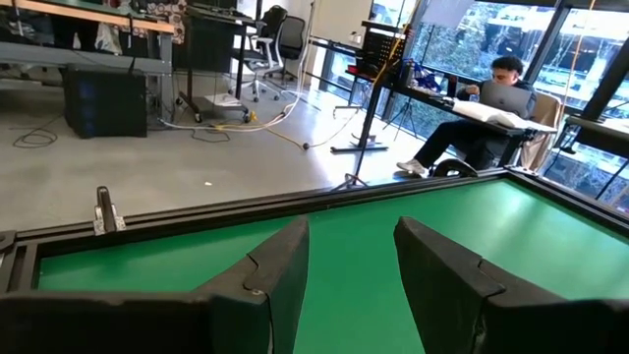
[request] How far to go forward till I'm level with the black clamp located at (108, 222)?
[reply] 166 mm ahead.
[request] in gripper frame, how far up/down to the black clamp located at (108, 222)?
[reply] It's 83 mm down in the gripper's frame.
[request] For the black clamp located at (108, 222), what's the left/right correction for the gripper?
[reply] 206 mm left.
